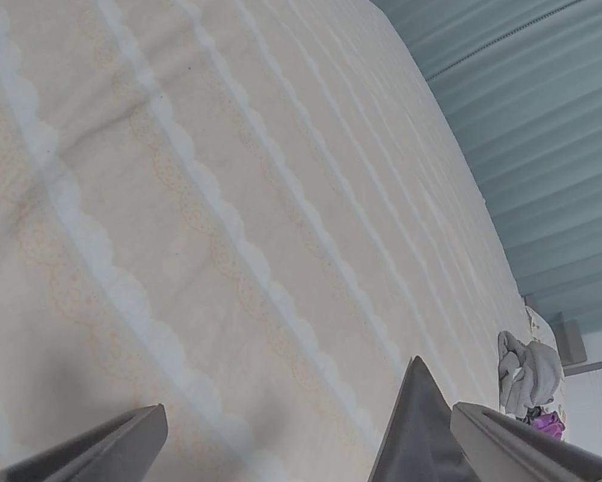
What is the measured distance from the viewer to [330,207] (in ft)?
0.88

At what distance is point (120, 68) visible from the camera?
0.16 m

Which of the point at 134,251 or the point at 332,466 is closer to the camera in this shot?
the point at 134,251

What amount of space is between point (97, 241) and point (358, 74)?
1.542 feet

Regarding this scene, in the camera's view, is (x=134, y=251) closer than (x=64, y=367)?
No

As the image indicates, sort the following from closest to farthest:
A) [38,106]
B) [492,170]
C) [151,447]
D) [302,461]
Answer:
[151,447]
[38,106]
[302,461]
[492,170]

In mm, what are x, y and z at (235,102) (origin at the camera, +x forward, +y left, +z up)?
(223, 49, 104)

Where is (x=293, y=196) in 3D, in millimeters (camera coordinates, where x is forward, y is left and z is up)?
(234, 6, 34)

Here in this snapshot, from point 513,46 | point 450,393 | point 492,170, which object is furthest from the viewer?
point 492,170

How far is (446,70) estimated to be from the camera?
1324 millimetres

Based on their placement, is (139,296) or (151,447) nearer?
(151,447)

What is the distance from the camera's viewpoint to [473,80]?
1281mm

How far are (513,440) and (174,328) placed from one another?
0.443ft

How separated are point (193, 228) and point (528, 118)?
5.381 feet

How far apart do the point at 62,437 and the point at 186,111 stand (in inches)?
7.21

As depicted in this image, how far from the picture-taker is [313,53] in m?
0.36

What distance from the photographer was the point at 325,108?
0.33 m

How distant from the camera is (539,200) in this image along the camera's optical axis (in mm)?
1321

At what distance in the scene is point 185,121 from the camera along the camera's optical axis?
18.2cm

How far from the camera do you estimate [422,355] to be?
0.30m

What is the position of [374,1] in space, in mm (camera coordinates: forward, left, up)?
(1346, -364, 1221)

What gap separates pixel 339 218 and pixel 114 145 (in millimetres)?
184

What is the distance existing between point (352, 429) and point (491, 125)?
1.59m
